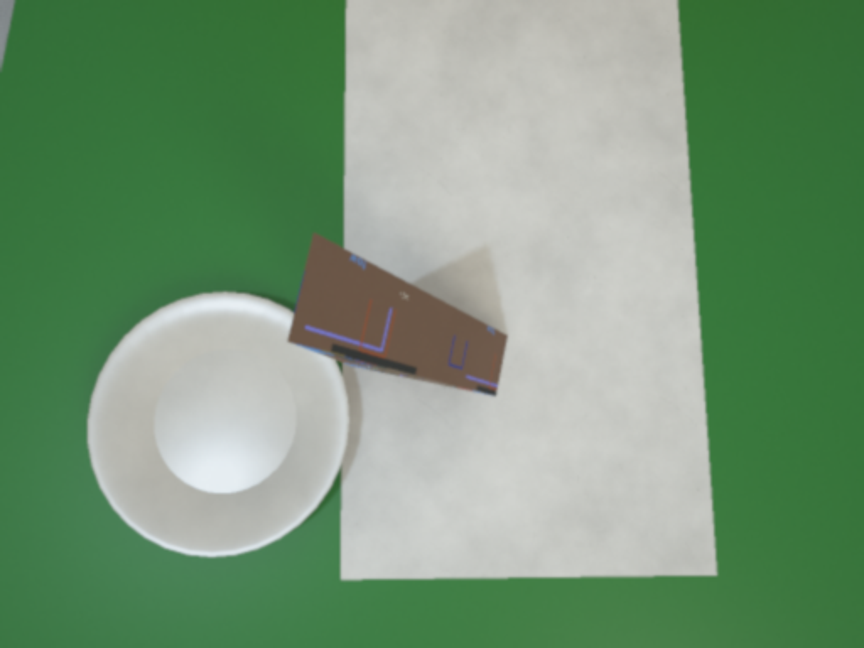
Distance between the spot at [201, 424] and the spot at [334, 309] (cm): 19.3
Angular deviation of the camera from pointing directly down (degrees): 7
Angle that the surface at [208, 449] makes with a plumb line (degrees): 90
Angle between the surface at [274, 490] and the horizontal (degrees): 24
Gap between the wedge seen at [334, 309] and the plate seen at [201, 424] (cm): 0.7
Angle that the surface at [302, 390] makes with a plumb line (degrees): 65
